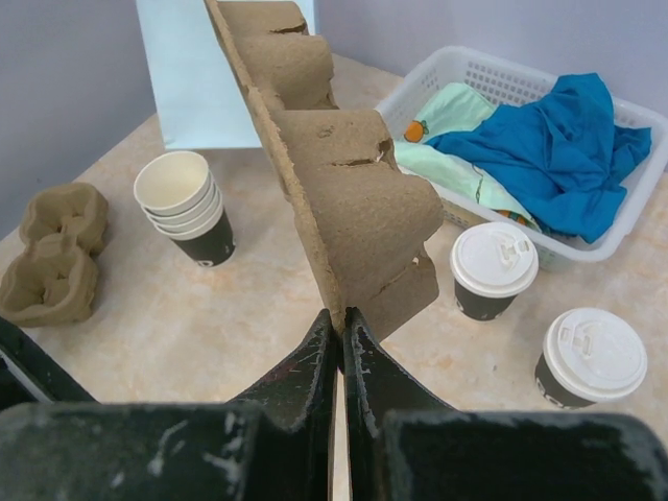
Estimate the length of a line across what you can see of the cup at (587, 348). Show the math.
Actual span ≈ 8.7 cm
Endpoints: (579, 308), (598, 402)
Span in pixels = √((598 − 579)² + (402 − 308)²) = 96 px
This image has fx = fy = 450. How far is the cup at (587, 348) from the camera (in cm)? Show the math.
Distance from the camera = focal length × actual span ÷ span in pixels = 450 × 8.7 ÷ 96 = 40.8 cm
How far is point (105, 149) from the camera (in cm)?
85.3
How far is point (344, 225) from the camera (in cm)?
13.0
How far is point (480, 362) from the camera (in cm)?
53.8
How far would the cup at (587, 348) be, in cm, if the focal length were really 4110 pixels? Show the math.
Distance from the camera = focal length × actual span ÷ span in pixels = 4110 × 8.7 ÷ 96 = 372.5 cm
